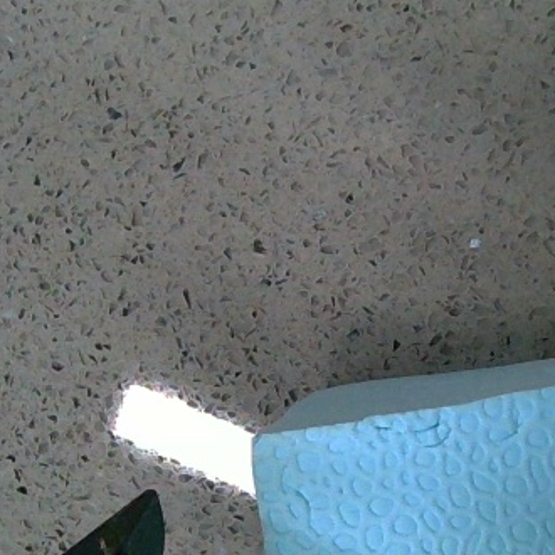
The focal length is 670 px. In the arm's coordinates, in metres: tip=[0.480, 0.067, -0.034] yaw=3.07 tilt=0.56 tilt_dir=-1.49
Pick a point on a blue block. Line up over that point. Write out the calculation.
Blue block: at (465, 554)
Going straight down, the gripper lands at: (423, 510)
Error right in the picture ≈ 0.006 m
Error up in the picture ≈ -0.006 m
Picture right, in the arm's axes = (cos(yaw), sin(yaw)) = (cos(3.07), sin(3.07)) = (-0.997, 0.072)
Picture up, in the arm's axes = (-sin(yaw), cos(yaw)) = (-0.072, -0.997)
Move = error right × picture right + error up × picture up = 0.006 × (-0.997, 0.072) + (-0.006) × (-0.072, -0.997) = (-0.006, 0.006) m
Target = tip + move = (0.480, 0.067) + (-0.006, 0.006) = (0.474, 0.073) m
Length of the move = √((-0.006)² + 0.006²) = 0.008 m
Already lined up (within 0.02 m)? 0.008 < 0.02, so yes
